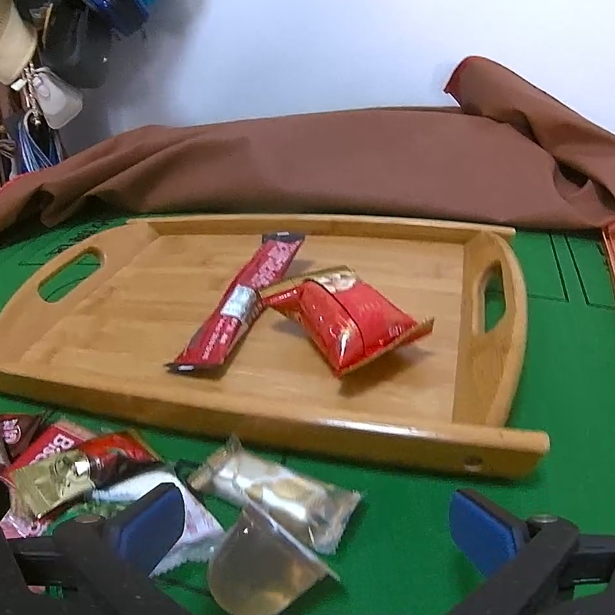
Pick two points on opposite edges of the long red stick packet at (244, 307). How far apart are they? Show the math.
Actual size ≈ 2.6 cm
Opposite edges: (224, 292), (257, 316)
Size in pixels = √((257 - 224)² + (316 - 292)²) = 41 px
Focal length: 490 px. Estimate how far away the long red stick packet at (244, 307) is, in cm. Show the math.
Distance from the camera = focal length × actual size / size in pixels = 490 × 2.6 / 41 = 31.1 cm
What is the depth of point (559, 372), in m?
0.267
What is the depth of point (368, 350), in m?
0.247
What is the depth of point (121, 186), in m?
0.535
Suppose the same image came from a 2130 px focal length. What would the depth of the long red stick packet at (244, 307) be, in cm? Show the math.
Distance from the camera = focal length × actual size / size in pixels = 2130 × 2.6 / 41 = 135.1 cm
